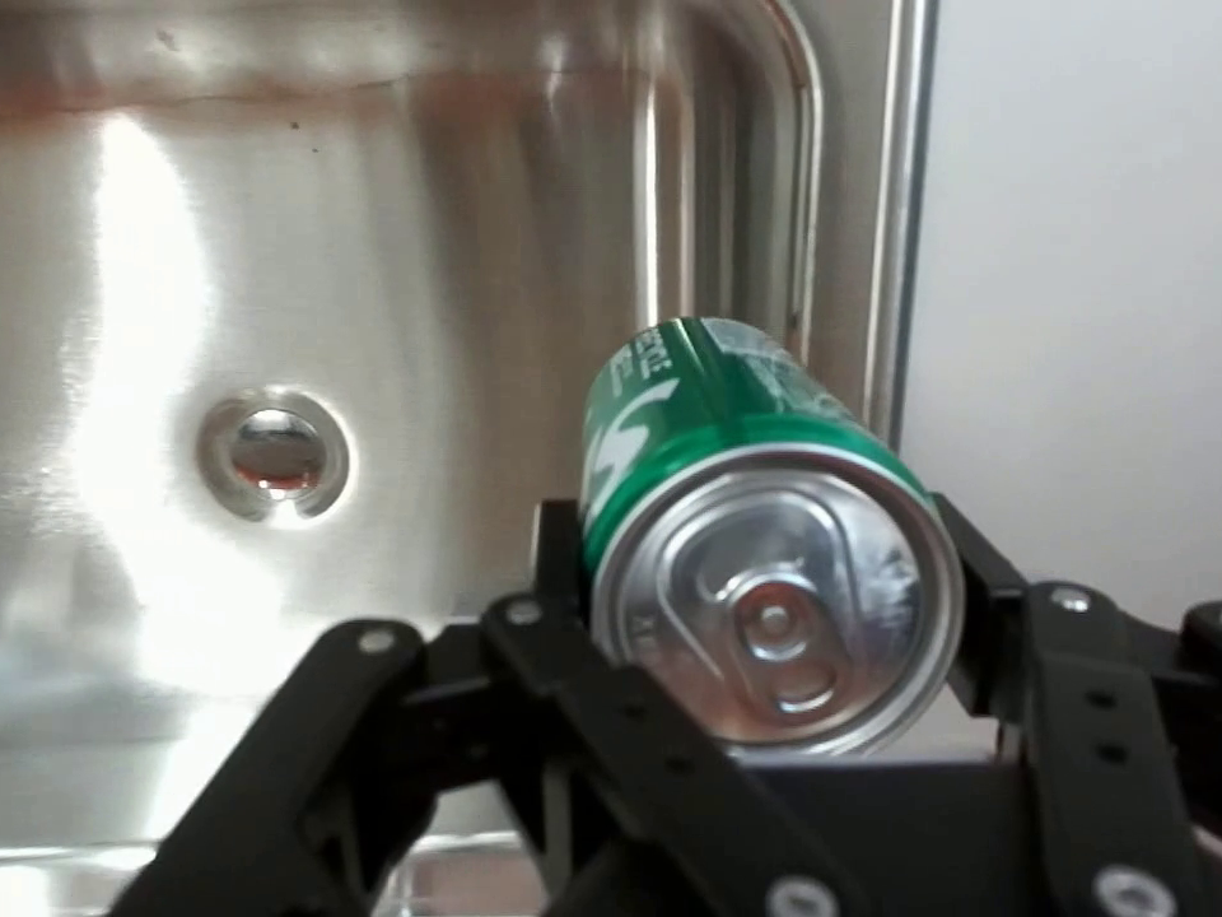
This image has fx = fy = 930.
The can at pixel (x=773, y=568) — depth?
13.3 centimetres

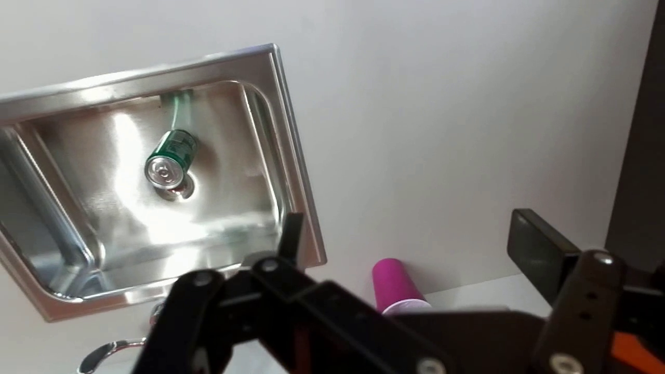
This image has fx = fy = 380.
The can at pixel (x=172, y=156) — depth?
54.7 centimetres

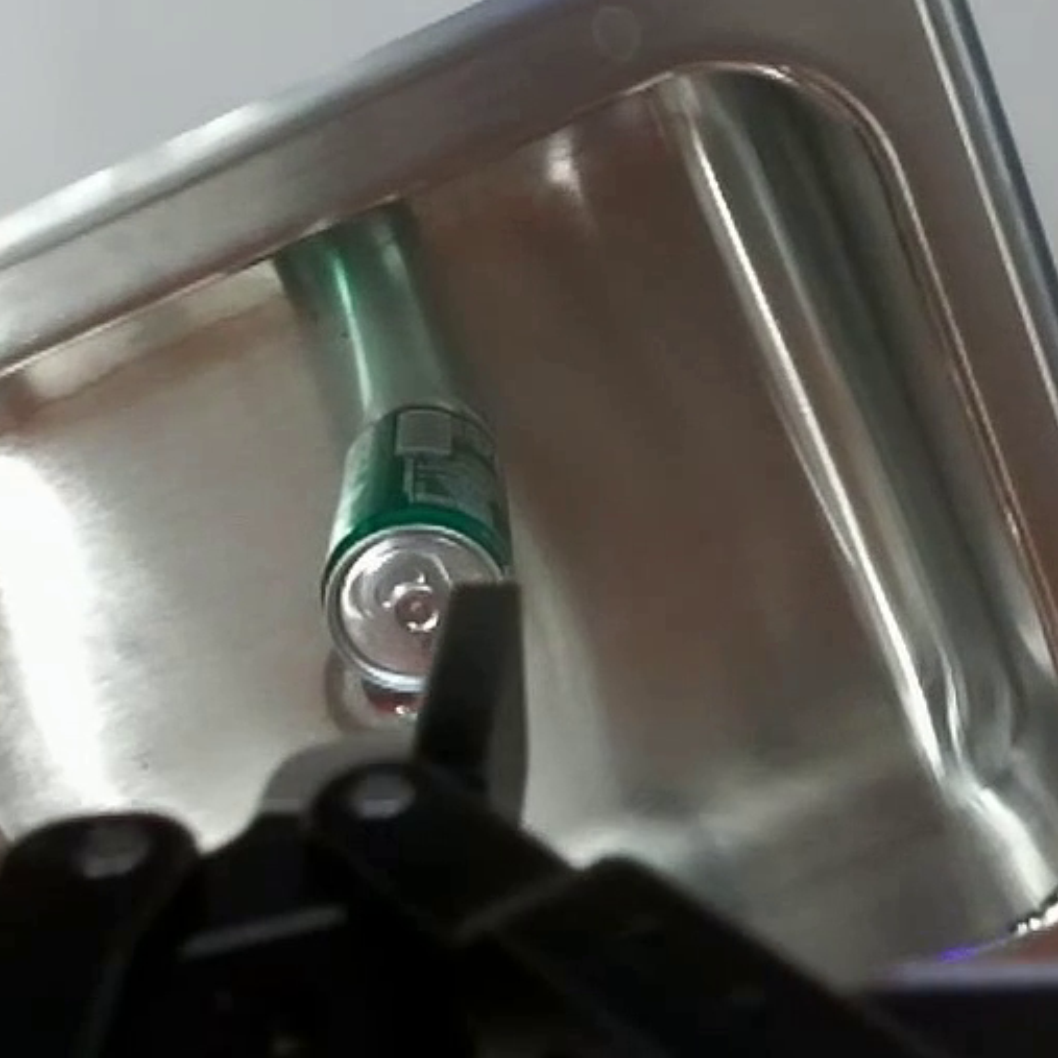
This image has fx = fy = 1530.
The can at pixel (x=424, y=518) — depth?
43.6 centimetres

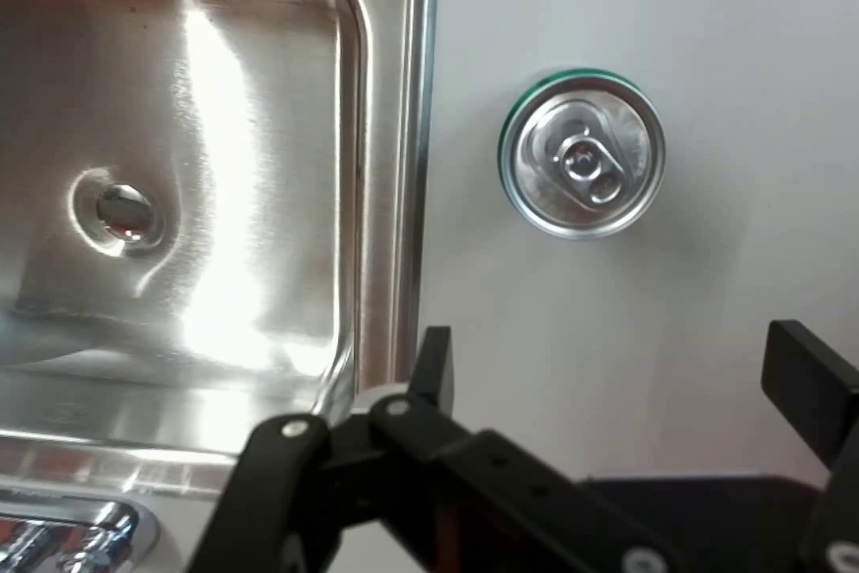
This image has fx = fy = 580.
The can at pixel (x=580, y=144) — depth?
27.4 centimetres

